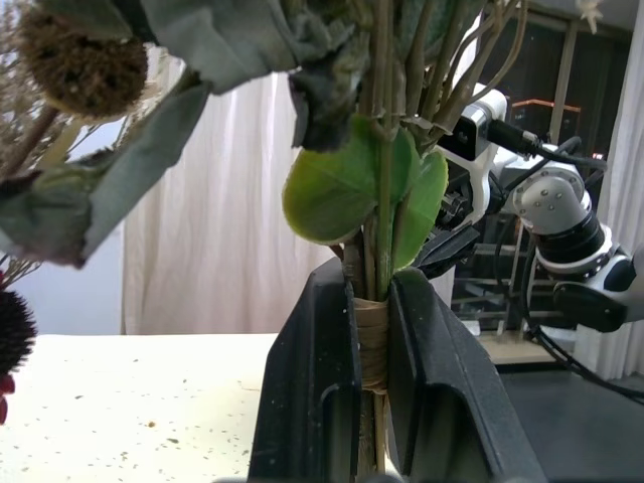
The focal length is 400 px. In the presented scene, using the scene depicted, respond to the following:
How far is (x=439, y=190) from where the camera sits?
92 mm

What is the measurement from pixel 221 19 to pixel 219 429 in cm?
40.2

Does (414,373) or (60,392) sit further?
(60,392)

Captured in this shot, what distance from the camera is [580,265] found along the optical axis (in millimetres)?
358

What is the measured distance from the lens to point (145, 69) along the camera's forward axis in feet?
0.280

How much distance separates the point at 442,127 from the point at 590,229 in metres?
0.336

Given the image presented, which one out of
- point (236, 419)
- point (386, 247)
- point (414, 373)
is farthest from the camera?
point (236, 419)

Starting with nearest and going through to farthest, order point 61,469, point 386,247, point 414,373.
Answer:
point 414,373 < point 386,247 < point 61,469

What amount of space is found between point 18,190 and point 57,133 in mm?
39

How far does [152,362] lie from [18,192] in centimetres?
49.9

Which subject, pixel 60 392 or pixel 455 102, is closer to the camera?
pixel 455 102

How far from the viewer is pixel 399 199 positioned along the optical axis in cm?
8.3

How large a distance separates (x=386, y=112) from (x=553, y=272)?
0.371 metres

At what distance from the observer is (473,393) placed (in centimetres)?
6.1

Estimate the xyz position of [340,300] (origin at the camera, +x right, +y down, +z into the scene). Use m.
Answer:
(0.004, 0.011, 0.079)

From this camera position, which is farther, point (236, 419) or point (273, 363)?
point (236, 419)

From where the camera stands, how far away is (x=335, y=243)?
0.086 metres

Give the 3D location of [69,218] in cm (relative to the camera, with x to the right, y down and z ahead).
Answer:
(-4.6, -0.5, 7.1)

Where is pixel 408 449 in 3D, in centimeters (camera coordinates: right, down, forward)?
(1.5, 3.5, 6.8)

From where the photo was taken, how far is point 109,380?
46.0cm

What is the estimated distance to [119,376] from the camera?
1.538 feet

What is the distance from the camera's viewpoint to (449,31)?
7.5 centimetres

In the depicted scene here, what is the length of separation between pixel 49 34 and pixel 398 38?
0.066 m
